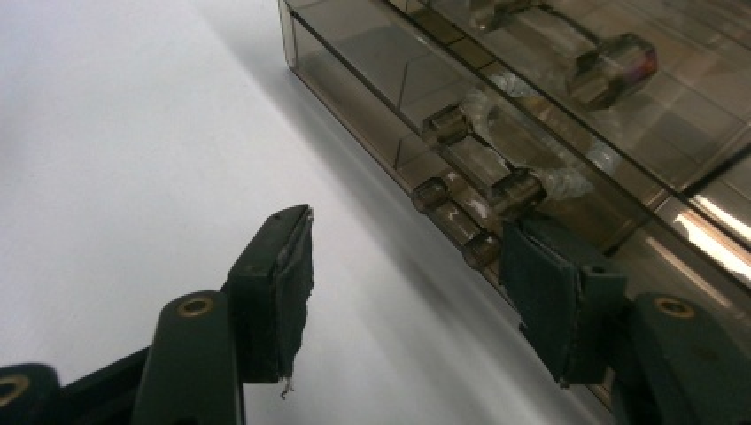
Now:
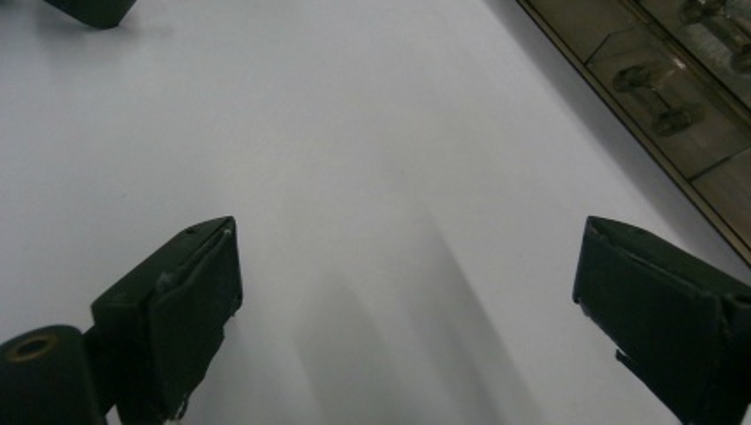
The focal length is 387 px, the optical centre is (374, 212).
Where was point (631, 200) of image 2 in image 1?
[463, 353]
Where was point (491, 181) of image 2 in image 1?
hidden
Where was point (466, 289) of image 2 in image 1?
out of view
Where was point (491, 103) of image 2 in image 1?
hidden
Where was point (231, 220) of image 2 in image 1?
on the gripper
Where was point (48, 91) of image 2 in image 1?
out of view
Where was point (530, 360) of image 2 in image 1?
out of view
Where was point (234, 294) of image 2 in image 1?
on the gripper
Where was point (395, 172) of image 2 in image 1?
hidden
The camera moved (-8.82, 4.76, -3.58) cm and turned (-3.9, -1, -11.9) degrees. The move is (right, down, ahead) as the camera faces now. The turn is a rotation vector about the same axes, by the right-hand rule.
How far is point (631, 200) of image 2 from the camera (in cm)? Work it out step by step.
Match in image 1: (463, 353)
Lens distortion: small
With the camera's turn undone = (463, 353) rotated by (3.9, 1, 11.9) degrees = (440, 340)
Disparity in x = 440 - 631 = -191 px
Pixels from centre = 440 - 374 = 66 px
Depth = (focal length · move right - pixels from centre · move ahead) / disparity = (387 · (-8.82) - 66 · (-3.58)) / (-191) = (-3413.34 - (-236.28)) / (-191) = -3177.06 / (-191) = 16.6 cm
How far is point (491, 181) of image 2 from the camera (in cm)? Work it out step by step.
Match in image 1: hidden, so can't triangulate
Depth by eye ≈ 15.8 cm
